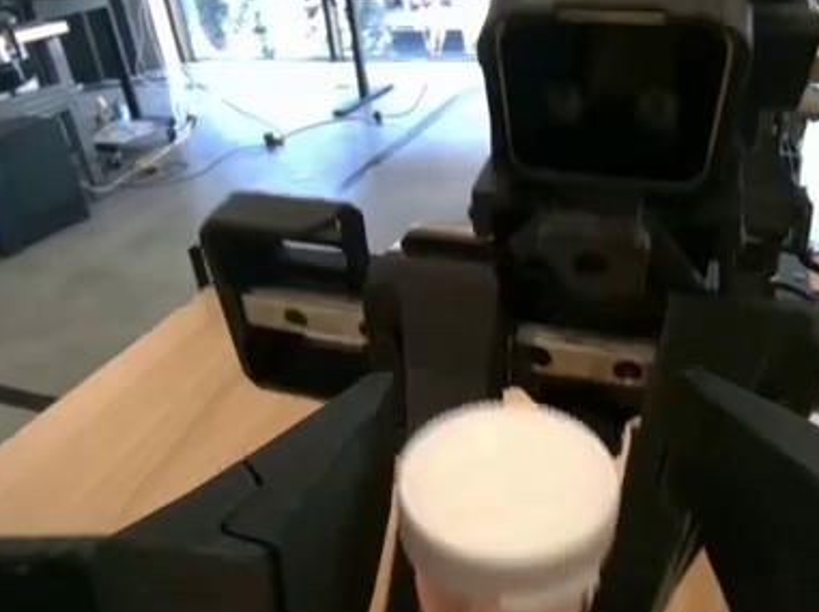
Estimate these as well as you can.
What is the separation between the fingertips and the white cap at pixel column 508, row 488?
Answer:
0.030 m
